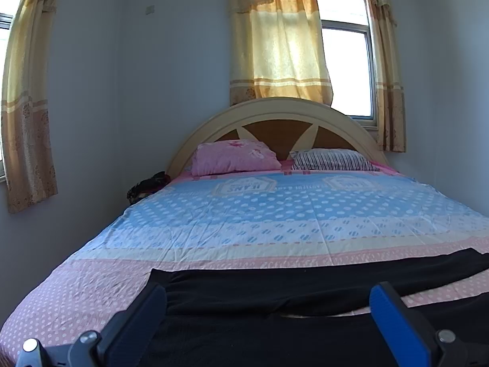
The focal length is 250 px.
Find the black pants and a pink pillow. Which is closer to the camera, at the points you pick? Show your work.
Black pants: pixel (273, 341), depth ≈ 33.8 cm
Pink pillow: pixel (235, 157), depth ≈ 158.5 cm
Compare the depths: 33.8 < 158.5
Closer to the camera: black pants
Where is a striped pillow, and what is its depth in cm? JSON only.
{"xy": [332, 159], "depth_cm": 170.2}
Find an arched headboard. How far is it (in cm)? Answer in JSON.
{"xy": [273, 117], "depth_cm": 189.5}
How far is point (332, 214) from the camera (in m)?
0.86
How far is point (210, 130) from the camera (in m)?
1.93
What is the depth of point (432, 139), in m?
1.91
